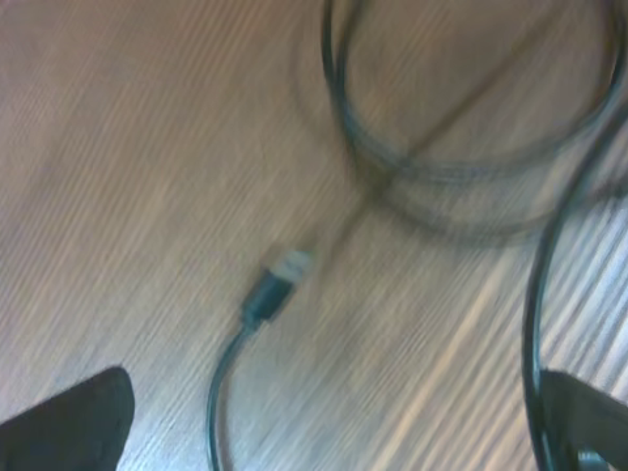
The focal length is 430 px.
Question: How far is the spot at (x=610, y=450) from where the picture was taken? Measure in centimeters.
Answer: Maybe 6.9 centimeters.

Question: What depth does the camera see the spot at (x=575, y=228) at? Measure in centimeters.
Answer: About 14.4 centimeters from the camera.

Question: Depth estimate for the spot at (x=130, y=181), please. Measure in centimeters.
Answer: Approximately 17.1 centimeters.

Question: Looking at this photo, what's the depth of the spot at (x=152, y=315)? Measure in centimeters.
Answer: Looks like 16.7 centimeters.

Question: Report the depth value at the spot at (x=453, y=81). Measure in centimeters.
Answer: 15.3 centimeters or so.

